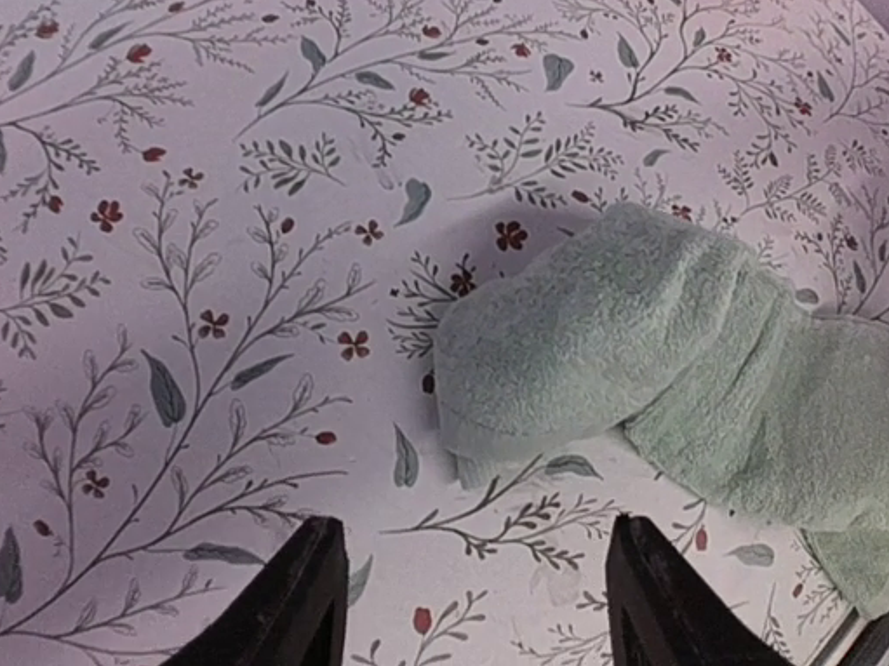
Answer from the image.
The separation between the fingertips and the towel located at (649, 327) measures 11.2 centimeters.
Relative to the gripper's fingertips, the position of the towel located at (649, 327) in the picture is higher.
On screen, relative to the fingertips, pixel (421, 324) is higher.
